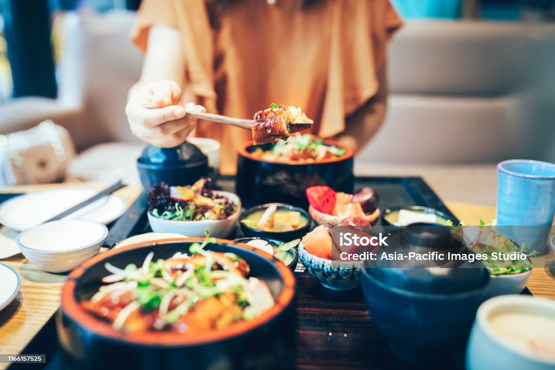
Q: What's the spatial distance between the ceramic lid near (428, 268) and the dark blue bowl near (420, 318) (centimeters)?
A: Best guess: 4.8 cm.
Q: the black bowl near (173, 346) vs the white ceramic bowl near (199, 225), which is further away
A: The white ceramic bowl is the farther one.
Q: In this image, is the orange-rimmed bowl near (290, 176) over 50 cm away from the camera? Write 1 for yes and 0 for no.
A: 1
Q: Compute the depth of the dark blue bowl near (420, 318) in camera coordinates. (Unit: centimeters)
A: The camera is 56.9 cm from the dark blue bowl near (420, 318).
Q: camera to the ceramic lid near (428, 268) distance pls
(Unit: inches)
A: Depth: 23.0 in.
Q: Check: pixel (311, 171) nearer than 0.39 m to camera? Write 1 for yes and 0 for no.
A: 0
